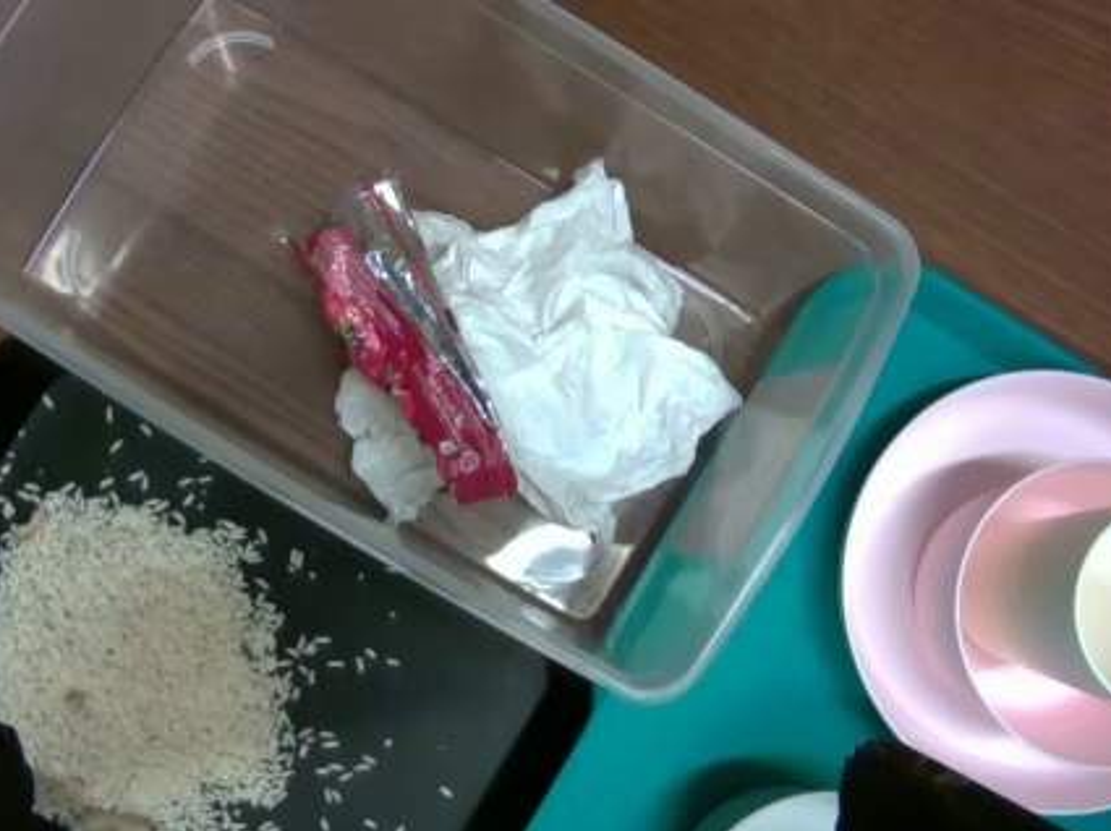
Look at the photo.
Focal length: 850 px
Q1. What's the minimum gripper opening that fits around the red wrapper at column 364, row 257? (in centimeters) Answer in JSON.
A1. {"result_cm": 3.9}

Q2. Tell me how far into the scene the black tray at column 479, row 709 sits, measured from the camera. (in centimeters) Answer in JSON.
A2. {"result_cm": 36.4}

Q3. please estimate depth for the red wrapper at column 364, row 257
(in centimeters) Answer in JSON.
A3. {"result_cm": 32.2}

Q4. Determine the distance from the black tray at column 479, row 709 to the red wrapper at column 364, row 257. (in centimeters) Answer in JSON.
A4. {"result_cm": 19.3}

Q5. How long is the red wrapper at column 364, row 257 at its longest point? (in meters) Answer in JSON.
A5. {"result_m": 0.123}

